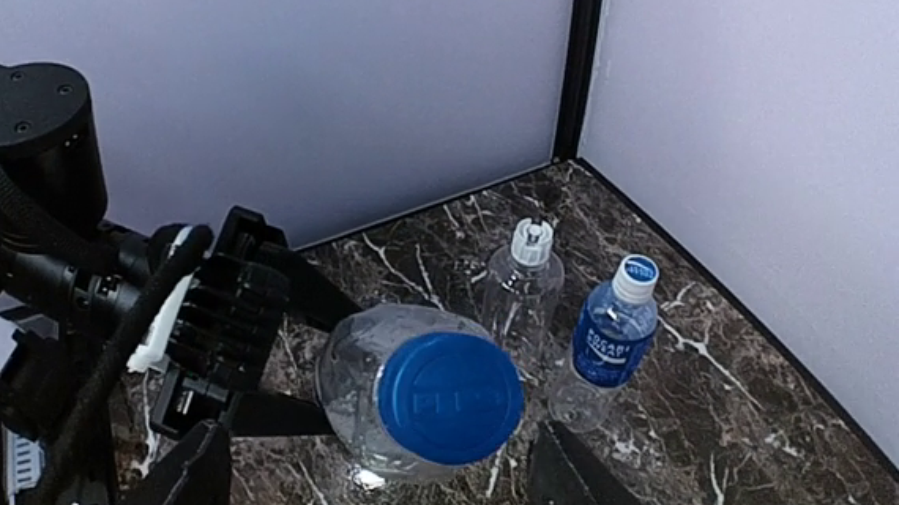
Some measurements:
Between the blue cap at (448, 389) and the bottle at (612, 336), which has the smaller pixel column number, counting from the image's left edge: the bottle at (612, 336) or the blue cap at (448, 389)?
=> the blue cap
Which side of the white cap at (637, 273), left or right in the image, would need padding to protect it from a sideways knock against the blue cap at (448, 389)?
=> left
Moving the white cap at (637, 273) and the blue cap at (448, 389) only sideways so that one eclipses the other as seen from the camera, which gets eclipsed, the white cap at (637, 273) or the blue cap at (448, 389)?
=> the white cap
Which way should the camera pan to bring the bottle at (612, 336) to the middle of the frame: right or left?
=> right
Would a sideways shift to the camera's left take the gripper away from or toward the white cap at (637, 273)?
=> away from
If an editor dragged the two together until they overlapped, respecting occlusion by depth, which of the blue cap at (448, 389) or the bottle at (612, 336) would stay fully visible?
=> the blue cap
